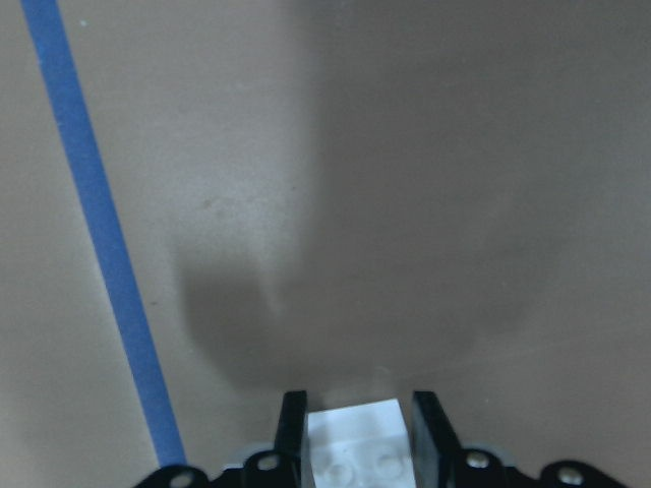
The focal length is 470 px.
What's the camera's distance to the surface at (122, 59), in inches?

Around 5.4 in

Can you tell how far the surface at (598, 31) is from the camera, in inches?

Around 5.5 in

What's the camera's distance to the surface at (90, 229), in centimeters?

Around 15.0 cm

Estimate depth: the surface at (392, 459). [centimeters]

Around 15.3 cm

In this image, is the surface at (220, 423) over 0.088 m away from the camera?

Yes

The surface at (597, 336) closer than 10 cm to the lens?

No

